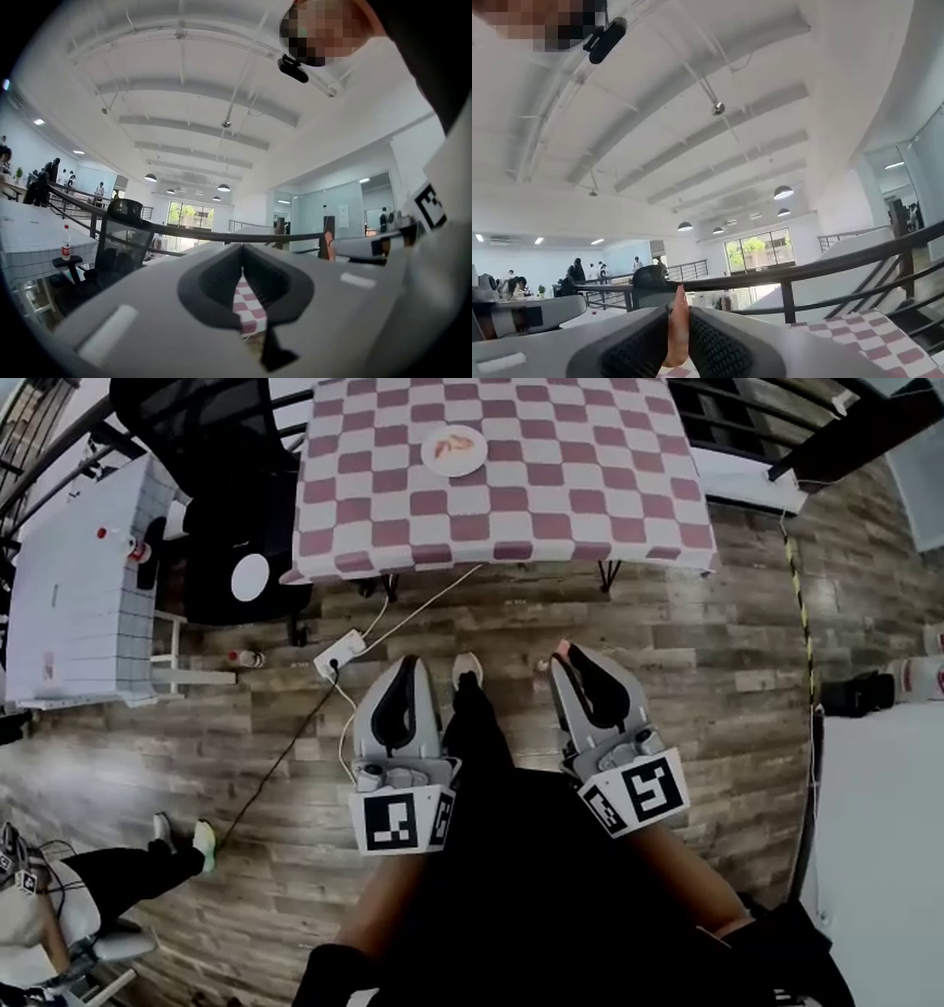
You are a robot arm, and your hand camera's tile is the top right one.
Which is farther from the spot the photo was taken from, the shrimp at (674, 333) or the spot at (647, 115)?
The farther one is the spot at (647, 115).
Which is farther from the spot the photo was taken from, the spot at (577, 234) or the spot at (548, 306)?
The farther one is the spot at (577, 234).
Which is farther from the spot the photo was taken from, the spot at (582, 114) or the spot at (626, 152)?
The farther one is the spot at (626, 152).
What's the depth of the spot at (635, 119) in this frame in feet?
Depth: 8.6 ft.
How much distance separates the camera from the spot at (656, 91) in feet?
It's about 7.9 ft away.
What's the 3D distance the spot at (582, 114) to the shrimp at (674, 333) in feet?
Around 10.5 ft.
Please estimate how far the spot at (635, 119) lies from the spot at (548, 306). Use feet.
Looks like 10.0 ft.
